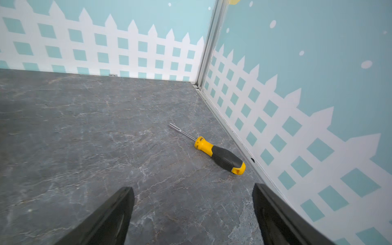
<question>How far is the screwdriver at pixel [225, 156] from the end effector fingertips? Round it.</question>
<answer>0.18 m.</answer>
